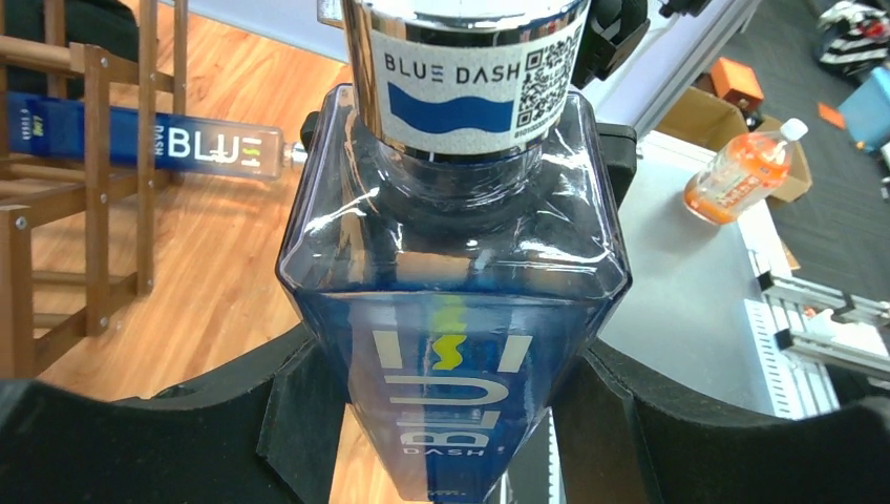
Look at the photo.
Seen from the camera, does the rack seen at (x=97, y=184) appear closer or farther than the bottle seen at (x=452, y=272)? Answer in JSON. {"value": "farther"}
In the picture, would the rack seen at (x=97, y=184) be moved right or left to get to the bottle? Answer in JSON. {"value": "right"}
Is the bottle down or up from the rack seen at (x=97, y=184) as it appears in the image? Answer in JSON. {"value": "down"}
